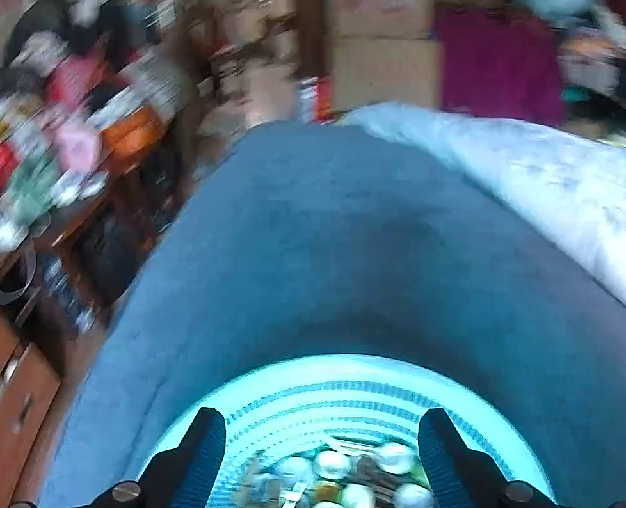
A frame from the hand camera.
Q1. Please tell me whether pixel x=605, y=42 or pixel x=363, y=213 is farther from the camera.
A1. Between pixel x=605, y=42 and pixel x=363, y=213, the one lying at greater depth is pixel x=605, y=42.

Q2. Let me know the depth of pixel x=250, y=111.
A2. Looking through the camera, pixel x=250, y=111 is about 3.275 meters away.

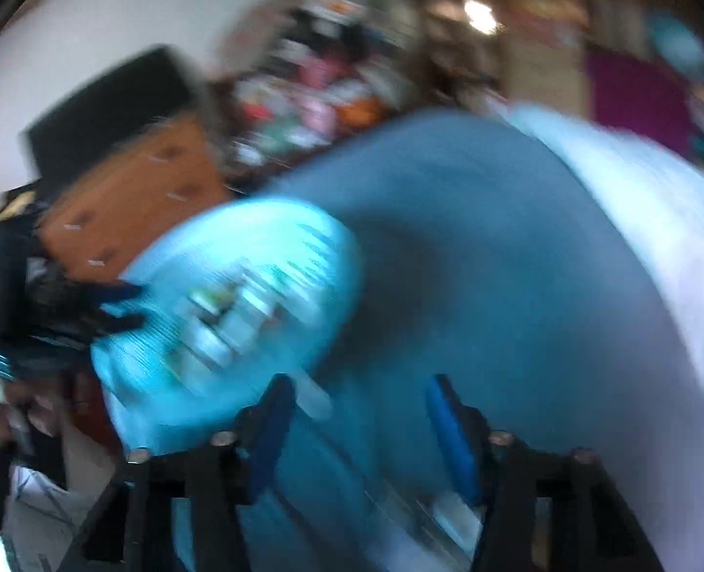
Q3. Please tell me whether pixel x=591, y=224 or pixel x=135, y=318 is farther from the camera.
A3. Between pixel x=591, y=224 and pixel x=135, y=318, the one lying at greater depth is pixel x=591, y=224.

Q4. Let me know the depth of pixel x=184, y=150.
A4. Looking through the camera, pixel x=184, y=150 is about 1.031 meters away.

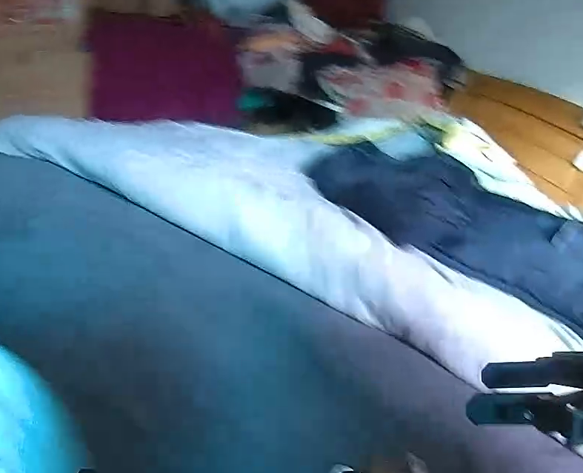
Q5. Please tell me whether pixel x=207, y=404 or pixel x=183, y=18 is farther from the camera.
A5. Between pixel x=207, y=404 and pixel x=183, y=18, the one lying at greater depth is pixel x=183, y=18.

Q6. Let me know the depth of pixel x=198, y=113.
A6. Looking through the camera, pixel x=198, y=113 is about 1.689 meters away.

